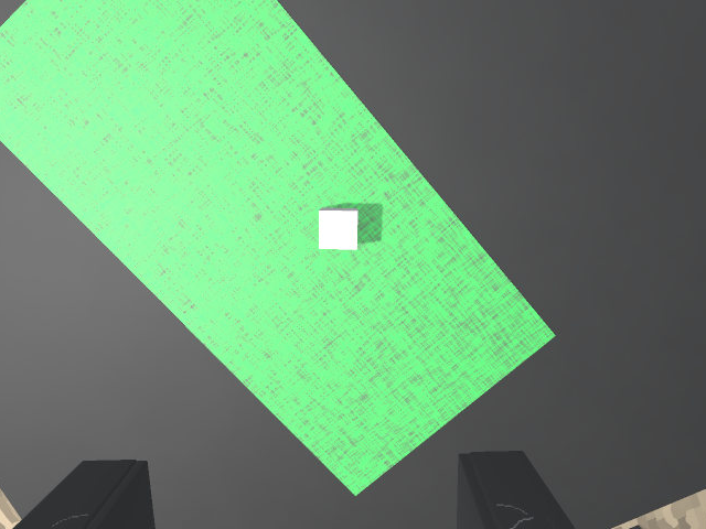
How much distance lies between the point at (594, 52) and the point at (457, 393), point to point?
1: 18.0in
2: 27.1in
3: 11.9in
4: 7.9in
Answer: 3
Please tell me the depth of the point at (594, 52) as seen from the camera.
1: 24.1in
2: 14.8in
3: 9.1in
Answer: 2
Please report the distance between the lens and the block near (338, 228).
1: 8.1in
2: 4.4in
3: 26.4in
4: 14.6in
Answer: 4
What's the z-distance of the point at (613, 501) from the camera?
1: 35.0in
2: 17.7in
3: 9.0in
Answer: 2
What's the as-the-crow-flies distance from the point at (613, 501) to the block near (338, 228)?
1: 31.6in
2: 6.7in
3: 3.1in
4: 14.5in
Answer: 4
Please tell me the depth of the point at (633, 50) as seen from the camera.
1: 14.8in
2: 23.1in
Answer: 1
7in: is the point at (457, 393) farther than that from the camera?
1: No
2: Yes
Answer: 2
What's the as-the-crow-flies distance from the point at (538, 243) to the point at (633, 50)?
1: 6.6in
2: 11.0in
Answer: 1
